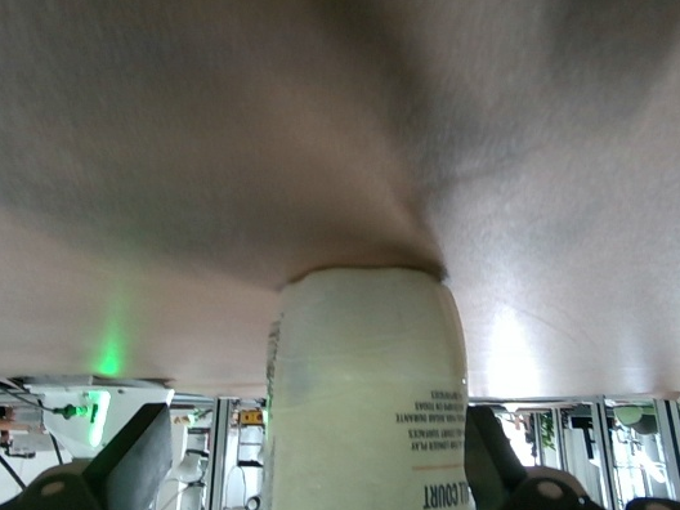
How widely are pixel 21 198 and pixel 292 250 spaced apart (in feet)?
0.245

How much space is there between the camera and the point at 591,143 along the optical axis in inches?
3.70

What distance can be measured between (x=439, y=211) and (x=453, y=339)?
69 millimetres

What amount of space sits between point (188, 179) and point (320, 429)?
89mm

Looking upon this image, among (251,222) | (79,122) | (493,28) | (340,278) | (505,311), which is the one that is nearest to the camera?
(493,28)

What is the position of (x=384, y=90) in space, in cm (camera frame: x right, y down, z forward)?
(0.7, -2.6, 8.0)

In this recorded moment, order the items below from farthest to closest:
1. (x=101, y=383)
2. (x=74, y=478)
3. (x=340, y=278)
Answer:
1. (x=101, y=383)
2. (x=340, y=278)
3. (x=74, y=478)

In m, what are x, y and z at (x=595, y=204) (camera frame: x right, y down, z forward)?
(0.064, -0.013, 0.122)

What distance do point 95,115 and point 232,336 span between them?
273 mm

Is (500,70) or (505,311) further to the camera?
(505,311)

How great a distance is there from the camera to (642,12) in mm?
62

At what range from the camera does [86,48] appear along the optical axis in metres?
0.071

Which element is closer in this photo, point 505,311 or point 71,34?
point 71,34

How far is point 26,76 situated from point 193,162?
0.033 m

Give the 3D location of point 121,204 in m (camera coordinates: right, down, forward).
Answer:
(-0.054, -0.013, 0.125)

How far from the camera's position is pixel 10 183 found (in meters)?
0.113

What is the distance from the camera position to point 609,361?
0.505 metres

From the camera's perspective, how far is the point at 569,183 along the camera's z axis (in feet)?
0.365

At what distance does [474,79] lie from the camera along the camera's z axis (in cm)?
7.6

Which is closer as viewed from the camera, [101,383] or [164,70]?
[164,70]

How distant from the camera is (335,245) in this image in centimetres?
15.6

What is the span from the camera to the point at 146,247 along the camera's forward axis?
158 millimetres

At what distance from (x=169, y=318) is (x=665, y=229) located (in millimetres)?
239
